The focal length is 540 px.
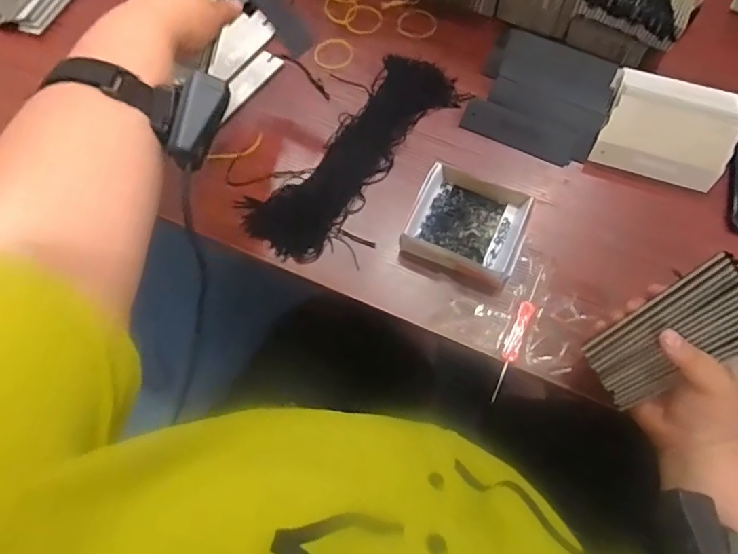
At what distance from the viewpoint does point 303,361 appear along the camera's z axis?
0.72 m

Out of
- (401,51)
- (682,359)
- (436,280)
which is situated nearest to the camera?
(682,359)

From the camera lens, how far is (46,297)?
11.86 inches

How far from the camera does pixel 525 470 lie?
1.941ft

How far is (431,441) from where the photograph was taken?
0.41 m

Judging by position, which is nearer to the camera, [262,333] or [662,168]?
[662,168]

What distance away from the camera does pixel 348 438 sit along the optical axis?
40.4cm

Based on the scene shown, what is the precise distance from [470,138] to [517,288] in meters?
0.20

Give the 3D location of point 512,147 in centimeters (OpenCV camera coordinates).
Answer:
(16.4, -14.8, 61.5)

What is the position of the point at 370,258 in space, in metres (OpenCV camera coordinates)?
(0.002, -0.019, 0.559)

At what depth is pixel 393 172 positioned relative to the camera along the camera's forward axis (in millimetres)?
600

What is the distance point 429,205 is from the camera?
57.1 cm

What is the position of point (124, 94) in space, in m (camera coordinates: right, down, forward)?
(-0.172, -0.128, 0.379)

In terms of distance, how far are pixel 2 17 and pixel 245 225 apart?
454mm

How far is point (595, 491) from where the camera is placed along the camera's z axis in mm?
523

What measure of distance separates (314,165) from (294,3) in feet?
0.85

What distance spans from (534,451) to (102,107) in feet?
1.71

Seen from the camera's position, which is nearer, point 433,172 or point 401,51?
point 433,172

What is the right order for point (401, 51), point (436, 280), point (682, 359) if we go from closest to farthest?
point (682, 359), point (436, 280), point (401, 51)

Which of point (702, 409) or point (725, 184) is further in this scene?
point (725, 184)

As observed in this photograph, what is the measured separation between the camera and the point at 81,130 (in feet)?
1.20

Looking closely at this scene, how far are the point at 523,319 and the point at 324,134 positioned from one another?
306 mm

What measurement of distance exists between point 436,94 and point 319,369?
37.9cm
